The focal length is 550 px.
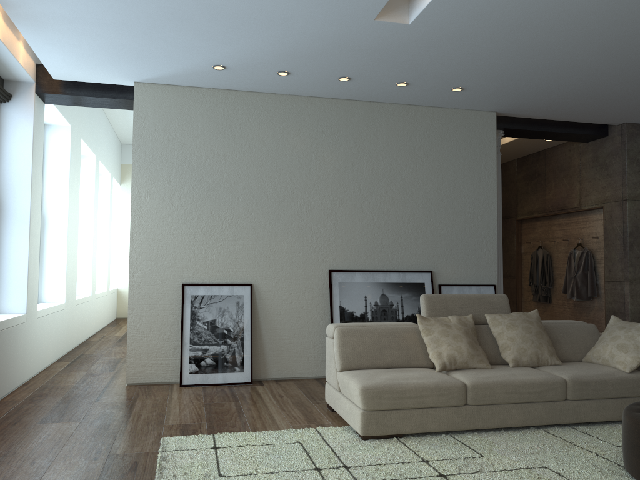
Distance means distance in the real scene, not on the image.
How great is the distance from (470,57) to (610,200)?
348 cm

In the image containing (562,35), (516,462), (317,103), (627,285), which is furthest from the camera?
(627,285)

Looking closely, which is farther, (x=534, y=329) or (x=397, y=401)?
(x=534, y=329)

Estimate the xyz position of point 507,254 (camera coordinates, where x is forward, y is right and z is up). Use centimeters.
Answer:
(936, 316, -24)

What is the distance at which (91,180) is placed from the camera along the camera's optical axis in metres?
9.22

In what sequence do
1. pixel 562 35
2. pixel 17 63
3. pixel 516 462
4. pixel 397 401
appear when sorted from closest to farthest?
pixel 516 462 < pixel 397 401 < pixel 562 35 < pixel 17 63

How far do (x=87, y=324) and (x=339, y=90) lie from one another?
5758mm

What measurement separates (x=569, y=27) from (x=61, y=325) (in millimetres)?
6445

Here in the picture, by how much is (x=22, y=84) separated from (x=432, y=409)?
4968 millimetres

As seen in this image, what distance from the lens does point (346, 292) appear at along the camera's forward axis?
231 inches

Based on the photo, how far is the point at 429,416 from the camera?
3745 mm

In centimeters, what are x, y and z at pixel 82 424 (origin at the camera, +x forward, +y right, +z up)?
(404, -173, -134)

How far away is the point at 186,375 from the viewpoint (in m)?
5.35

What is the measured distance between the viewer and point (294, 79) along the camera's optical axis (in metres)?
5.44

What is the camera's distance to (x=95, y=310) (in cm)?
960

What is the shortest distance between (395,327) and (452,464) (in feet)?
4.45

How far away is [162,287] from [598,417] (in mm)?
3969

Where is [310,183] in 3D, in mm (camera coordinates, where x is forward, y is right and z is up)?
(5906, -103, 603)

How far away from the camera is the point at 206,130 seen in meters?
5.68

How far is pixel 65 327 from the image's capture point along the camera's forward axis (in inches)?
285

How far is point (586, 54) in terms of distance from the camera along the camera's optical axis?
4.73 metres

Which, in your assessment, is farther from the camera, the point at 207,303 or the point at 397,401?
the point at 207,303

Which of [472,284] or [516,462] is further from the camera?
[472,284]
